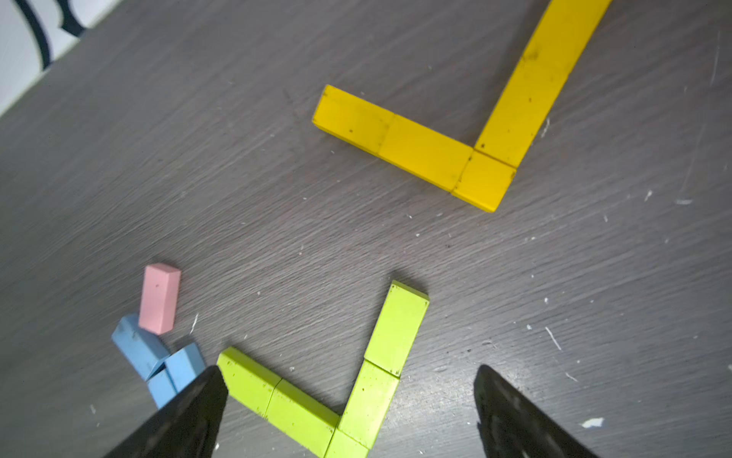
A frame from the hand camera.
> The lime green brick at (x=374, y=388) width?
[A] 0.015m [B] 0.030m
[B]
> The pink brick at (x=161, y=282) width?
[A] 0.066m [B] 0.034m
[B]
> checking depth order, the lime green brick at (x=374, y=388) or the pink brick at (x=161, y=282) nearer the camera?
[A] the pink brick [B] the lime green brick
[B]
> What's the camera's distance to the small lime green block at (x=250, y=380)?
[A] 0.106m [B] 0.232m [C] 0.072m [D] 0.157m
[B]
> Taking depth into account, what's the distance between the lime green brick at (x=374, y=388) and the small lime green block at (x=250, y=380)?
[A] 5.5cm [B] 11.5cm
[B]
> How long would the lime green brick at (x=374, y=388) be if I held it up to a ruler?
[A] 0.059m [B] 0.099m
[A]
